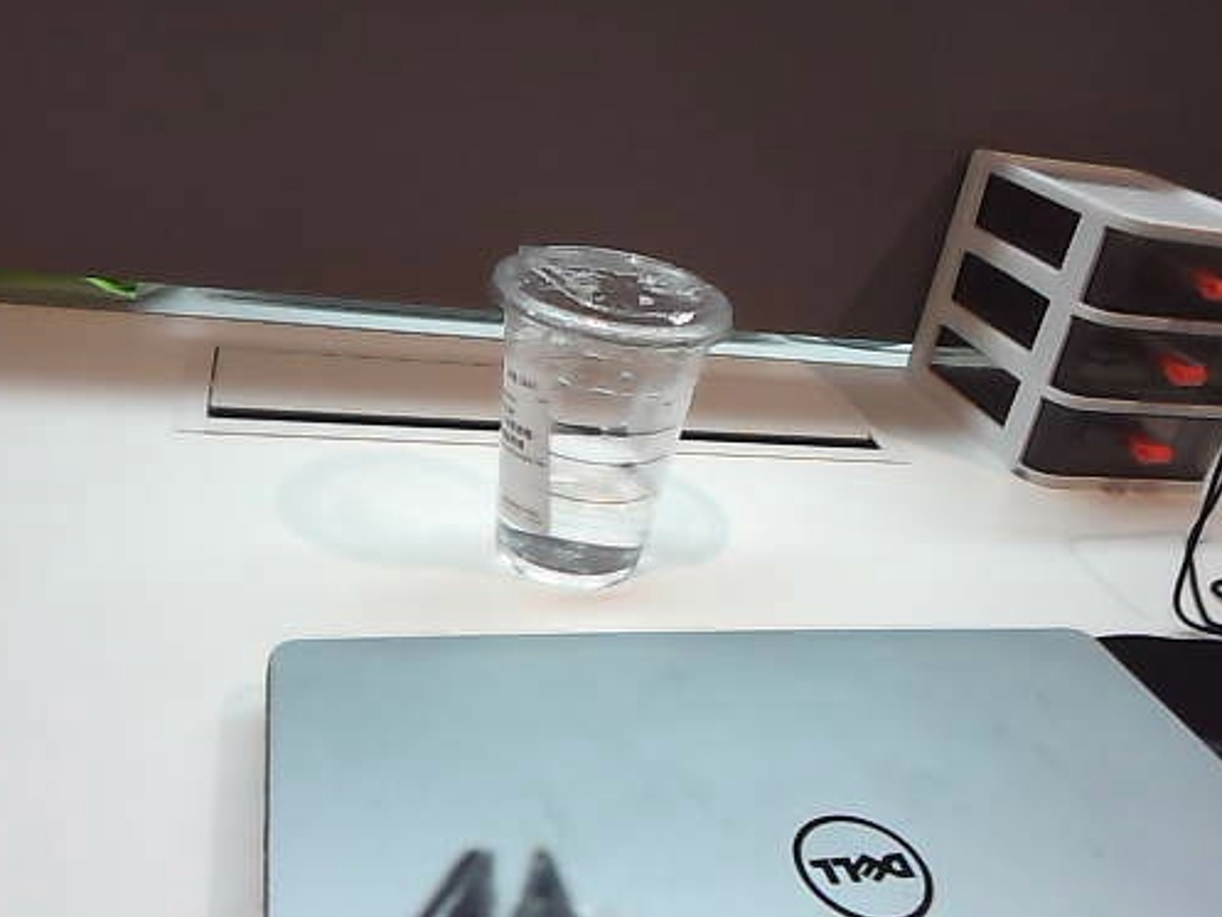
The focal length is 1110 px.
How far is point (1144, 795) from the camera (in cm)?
37.1
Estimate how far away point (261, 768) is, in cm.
33.8
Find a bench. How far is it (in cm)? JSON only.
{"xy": [30, 596], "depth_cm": 39.3}
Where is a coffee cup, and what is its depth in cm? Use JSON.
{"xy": [603, 419], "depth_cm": 42.1}
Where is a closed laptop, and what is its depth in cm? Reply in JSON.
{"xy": [795, 839], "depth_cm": 32.2}
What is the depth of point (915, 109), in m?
0.687
